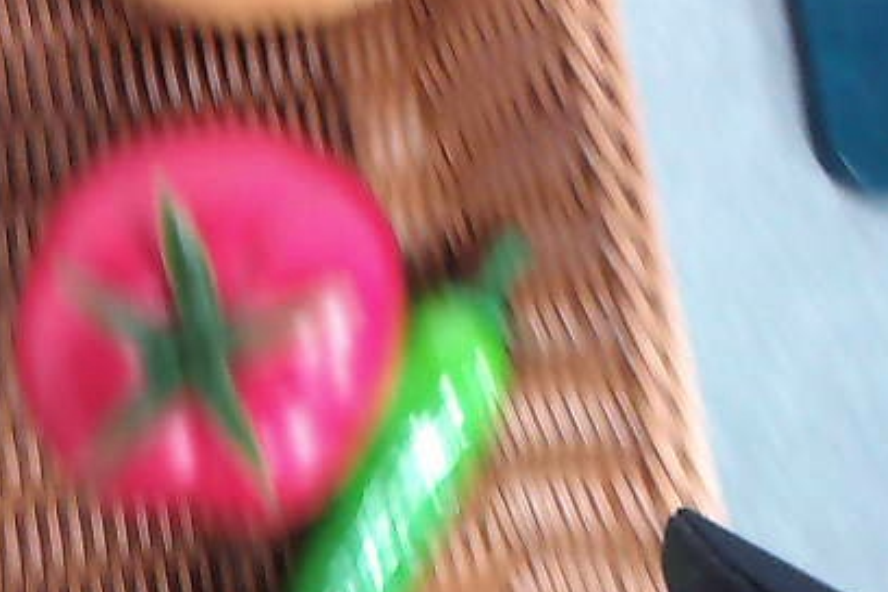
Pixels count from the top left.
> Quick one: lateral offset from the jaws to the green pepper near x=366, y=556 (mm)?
13 mm to the right.
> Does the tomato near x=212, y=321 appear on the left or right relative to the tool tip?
Left.
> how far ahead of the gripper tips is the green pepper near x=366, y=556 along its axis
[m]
0.086 m.
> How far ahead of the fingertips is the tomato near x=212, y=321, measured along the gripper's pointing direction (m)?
0.065 m.
